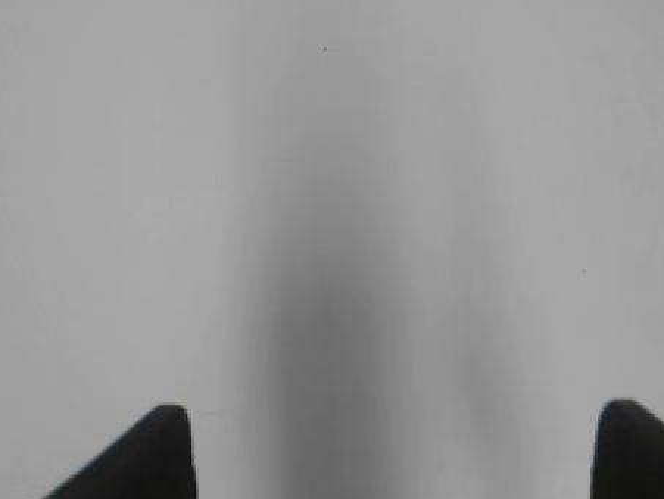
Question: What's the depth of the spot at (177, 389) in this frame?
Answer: Somewhere near 392 mm.

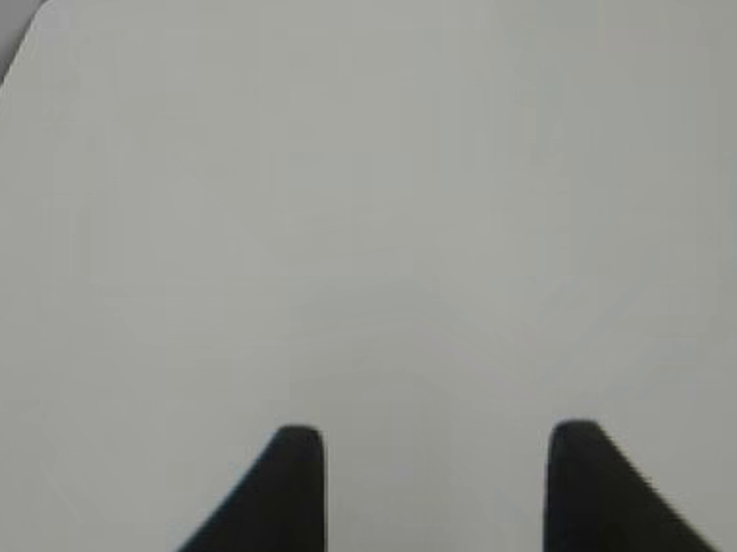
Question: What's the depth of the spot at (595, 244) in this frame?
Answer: Somewhere near 522 mm.

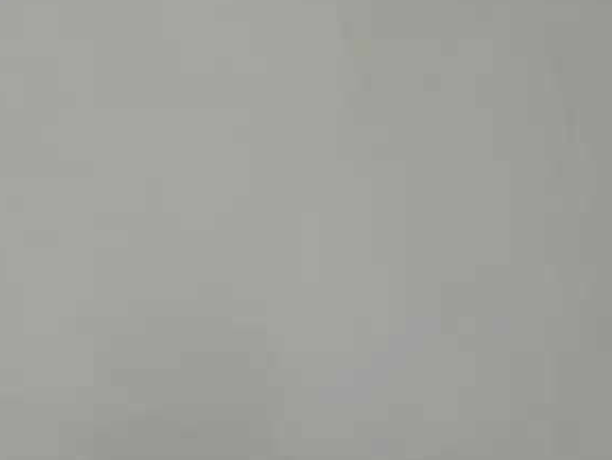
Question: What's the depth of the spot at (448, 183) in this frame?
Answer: Somewhere near 583 mm.

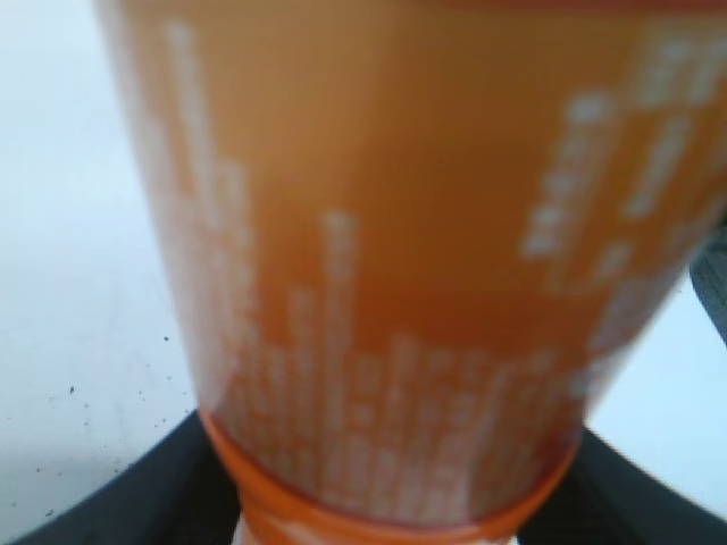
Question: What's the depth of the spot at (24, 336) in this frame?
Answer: Somewhere near 186 mm.

